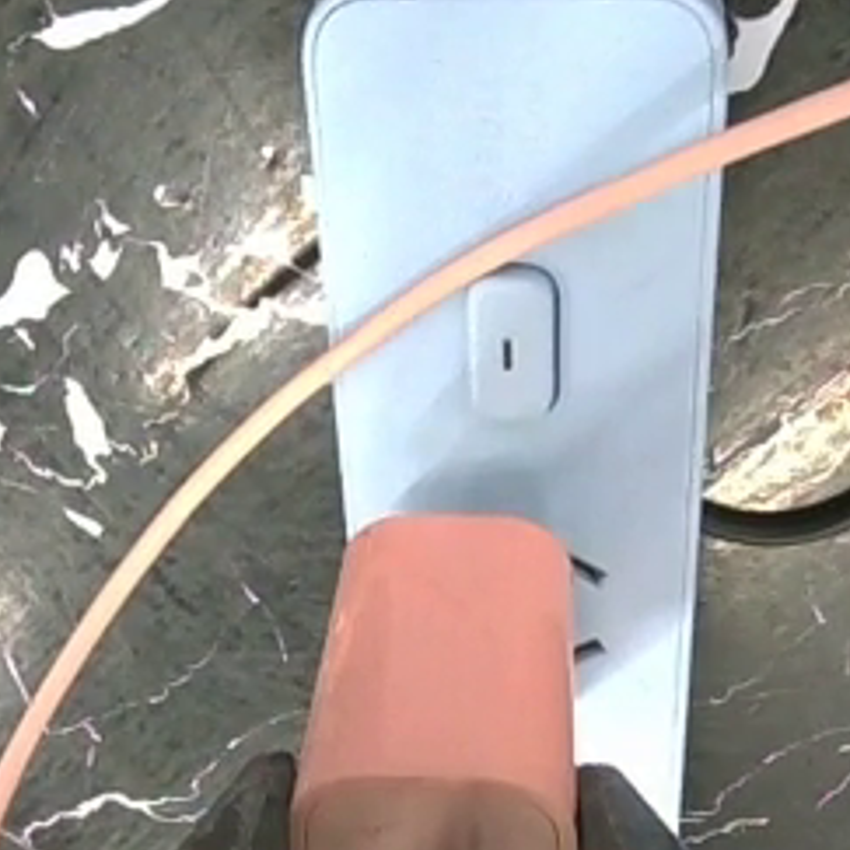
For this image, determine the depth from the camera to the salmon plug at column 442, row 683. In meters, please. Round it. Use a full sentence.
The depth of the salmon plug at column 442, row 683 is 0.13m.

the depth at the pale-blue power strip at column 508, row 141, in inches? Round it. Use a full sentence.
The distance from the camera to the pale-blue power strip at column 508, row 141 is 6in.

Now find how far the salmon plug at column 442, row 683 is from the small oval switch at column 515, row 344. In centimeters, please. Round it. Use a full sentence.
Going straight from the small oval switch at column 515, row 344 to the salmon plug at column 442, row 683 covers 4cm.

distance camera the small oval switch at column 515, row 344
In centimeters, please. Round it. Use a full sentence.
Along the camera's viewing axis, the small oval switch at column 515, row 344 is 15cm out.

